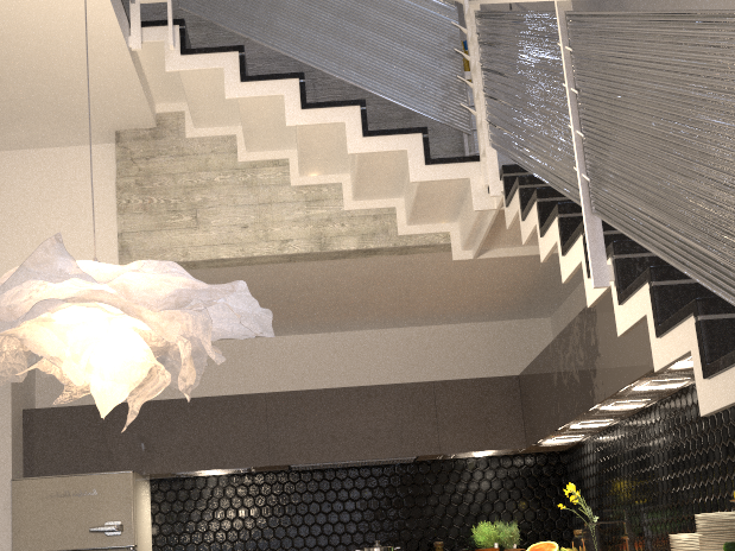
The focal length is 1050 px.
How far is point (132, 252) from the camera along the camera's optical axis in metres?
5.92

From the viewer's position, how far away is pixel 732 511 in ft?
15.6

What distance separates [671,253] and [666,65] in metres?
0.45

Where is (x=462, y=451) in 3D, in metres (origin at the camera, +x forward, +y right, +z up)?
(7.40, 0.67, -1.24)

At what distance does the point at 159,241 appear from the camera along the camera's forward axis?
19.5ft

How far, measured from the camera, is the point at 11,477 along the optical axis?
6930 mm

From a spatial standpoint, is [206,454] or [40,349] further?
[206,454]

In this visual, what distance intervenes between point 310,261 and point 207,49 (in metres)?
1.42

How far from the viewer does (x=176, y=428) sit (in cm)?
735

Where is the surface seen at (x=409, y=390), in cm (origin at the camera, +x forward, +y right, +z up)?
(750, 30, -82)

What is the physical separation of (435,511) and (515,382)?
1.10 m

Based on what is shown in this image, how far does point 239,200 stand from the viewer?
6.04 meters

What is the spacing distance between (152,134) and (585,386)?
2.85m

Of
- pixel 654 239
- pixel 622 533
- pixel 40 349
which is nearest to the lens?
pixel 654 239

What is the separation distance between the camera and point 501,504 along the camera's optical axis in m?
7.64

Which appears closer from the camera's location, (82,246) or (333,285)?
(82,246)

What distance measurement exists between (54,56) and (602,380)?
10.6 ft

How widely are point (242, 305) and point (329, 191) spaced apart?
2672mm

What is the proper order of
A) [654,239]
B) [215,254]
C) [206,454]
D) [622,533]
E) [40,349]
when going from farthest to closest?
[206,454] > [622,533] > [215,254] > [40,349] > [654,239]

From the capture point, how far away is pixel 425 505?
762cm

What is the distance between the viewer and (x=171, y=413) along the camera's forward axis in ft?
24.2

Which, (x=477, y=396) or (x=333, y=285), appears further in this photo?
(x=477, y=396)

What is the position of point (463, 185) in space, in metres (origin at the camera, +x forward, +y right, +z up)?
(5.48, 0.49, 0.46)
